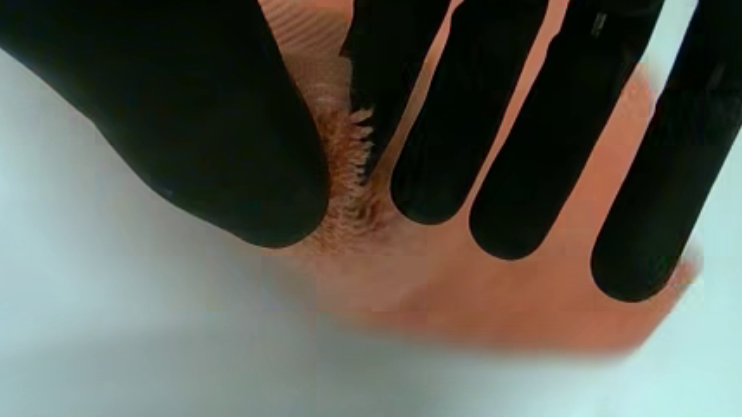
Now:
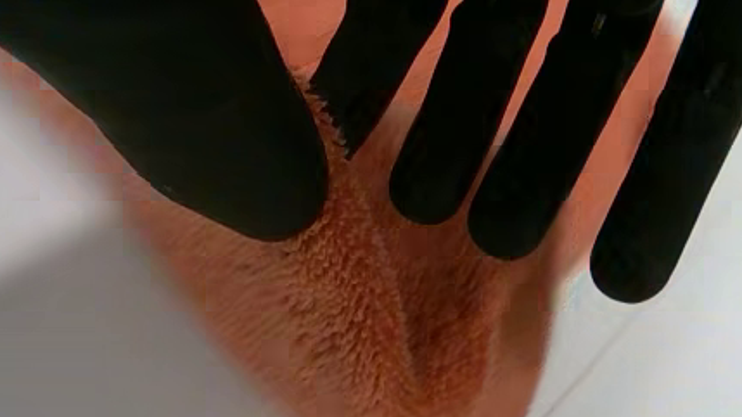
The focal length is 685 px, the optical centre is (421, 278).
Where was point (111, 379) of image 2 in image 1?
out of view
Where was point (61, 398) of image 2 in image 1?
out of view
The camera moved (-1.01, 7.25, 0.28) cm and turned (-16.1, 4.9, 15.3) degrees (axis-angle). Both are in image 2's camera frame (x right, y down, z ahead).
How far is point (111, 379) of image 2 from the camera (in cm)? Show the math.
Same point in image 1: out of view, so can't triangulate
Estimated depth ≈ 16.0 cm
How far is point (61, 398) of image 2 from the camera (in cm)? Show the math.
Same point in image 1: out of view, so can't triangulate
Estimated depth ≈ 15.4 cm
